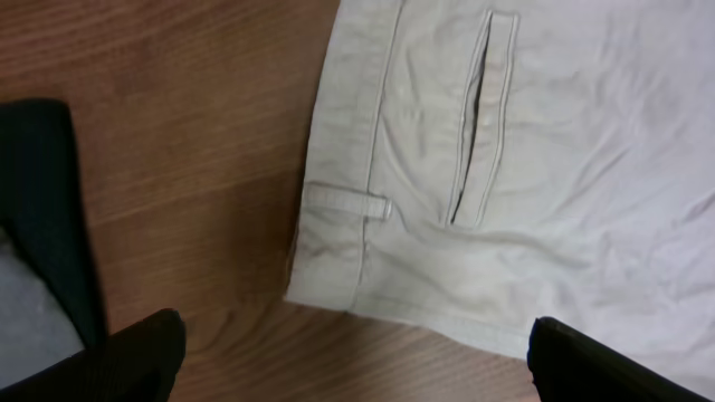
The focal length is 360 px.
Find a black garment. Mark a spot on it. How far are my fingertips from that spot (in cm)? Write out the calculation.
Where the fingertips would meet: at (356, 330), depth ≈ 9.5 cm
Black garment: at (40, 201), depth ≈ 24.7 cm
Forward = object depth − fingertip depth = 24.7 − 9.5 = 15.2 cm
Right of the fingertips ≈ -21.9 cm
Down from the fingertips ≈ -3.4 cm
Distance = √(forward² + right² + down²) = √(15.2² + (-21.9)² + (-3.4)²) = 26.9 cm
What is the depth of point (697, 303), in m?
0.270
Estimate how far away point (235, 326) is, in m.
0.274
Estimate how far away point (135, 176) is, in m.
0.269
